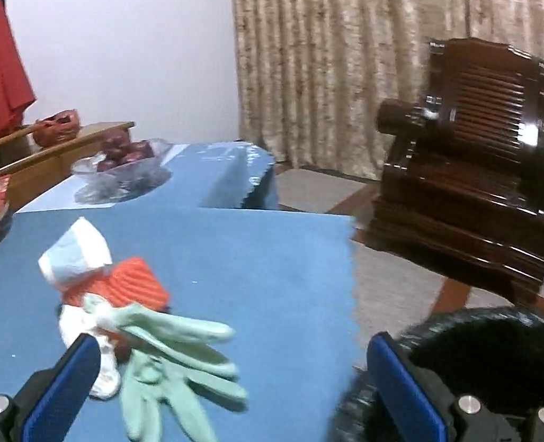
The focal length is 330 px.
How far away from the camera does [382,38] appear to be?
1.740m

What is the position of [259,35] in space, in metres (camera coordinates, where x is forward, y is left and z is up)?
(2.229, 0.056, 1.442)

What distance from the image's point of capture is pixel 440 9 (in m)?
1.366

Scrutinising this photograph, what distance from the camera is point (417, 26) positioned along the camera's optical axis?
4.992 feet

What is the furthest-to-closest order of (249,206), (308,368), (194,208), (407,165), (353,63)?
1. (353,63)
2. (407,165)
3. (249,206)
4. (194,208)
5. (308,368)

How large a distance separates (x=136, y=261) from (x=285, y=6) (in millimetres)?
2314

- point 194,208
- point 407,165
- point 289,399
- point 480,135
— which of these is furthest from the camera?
point 480,135

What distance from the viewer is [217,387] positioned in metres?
0.249

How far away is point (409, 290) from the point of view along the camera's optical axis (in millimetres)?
1116

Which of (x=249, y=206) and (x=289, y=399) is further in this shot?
(x=249, y=206)

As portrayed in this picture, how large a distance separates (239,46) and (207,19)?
37.0cm

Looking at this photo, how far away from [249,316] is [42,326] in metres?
0.273

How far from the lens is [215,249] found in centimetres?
47.7

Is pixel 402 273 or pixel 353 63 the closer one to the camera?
pixel 402 273

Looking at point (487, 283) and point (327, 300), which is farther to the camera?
point (487, 283)

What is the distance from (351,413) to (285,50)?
239.9 cm

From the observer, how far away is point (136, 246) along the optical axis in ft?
1.626

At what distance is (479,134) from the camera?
4.482ft

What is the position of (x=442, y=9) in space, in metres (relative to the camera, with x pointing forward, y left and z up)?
(1.359, -0.995, 1.207)

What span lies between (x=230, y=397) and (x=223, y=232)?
11.84 inches

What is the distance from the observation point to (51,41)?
1.287m

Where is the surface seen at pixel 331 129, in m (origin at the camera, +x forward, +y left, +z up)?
(2.213, -0.426, 0.648)

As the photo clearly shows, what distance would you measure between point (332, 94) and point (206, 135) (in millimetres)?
998
